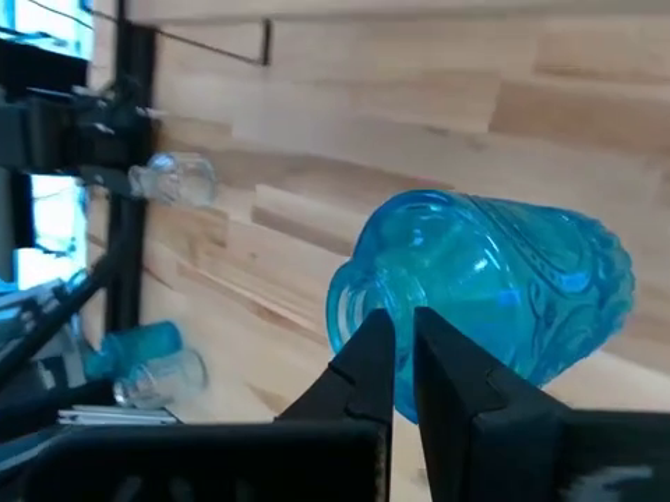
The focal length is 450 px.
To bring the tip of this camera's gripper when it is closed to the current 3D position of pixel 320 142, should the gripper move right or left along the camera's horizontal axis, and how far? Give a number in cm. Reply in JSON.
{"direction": "left", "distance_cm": 3.0}

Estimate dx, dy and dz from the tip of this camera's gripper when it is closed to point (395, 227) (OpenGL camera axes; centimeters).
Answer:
(0.0, 2.5, -1.6)

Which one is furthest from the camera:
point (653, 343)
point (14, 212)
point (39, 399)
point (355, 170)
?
point (14, 212)

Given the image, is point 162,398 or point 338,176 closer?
point 338,176

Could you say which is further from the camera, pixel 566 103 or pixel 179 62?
pixel 179 62

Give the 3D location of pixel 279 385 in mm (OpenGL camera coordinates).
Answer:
(-61, -152, -514)

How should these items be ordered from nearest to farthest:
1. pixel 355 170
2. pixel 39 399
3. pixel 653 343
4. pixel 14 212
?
pixel 653 343 → pixel 355 170 → pixel 39 399 → pixel 14 212

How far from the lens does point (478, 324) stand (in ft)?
0.37

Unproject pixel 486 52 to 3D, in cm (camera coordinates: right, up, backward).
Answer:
(11.3, 14.8, -33.1)

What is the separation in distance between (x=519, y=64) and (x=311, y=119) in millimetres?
201

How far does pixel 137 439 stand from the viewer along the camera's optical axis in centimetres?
3.5

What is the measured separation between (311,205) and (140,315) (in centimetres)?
39.1

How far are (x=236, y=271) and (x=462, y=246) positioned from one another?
0.45m

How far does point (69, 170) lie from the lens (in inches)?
22.40

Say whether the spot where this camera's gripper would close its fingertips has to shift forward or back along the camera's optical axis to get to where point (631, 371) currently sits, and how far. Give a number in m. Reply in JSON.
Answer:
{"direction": "forward", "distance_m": 0.181}

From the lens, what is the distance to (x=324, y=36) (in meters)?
0.42

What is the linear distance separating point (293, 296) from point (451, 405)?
423 mm

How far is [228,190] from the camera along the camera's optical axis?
53.7 cm

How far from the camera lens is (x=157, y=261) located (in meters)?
0.65

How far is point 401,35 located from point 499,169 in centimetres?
14.2

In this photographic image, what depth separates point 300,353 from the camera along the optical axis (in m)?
0.49

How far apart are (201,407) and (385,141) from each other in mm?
442

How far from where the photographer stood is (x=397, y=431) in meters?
0.42

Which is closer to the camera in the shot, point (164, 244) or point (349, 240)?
point (349, 240)

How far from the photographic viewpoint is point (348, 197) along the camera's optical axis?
426 mm

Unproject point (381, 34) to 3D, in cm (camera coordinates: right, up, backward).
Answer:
(4.1, 18.6, -38.6)

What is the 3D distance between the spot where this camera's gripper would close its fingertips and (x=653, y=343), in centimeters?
26.0
